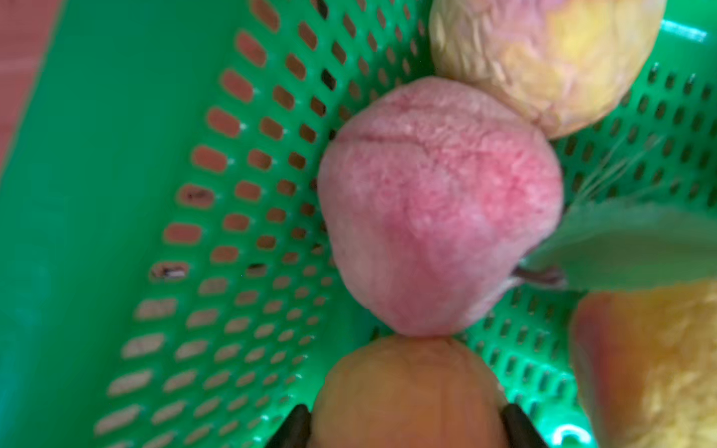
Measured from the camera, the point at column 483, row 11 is 78 mm away.
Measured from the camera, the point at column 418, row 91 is 82 mm away.
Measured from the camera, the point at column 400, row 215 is 74 mm away.
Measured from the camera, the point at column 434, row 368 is 81 mm away.
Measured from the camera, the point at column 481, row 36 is 81 mm away.
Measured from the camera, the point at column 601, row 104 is 83 mm away.
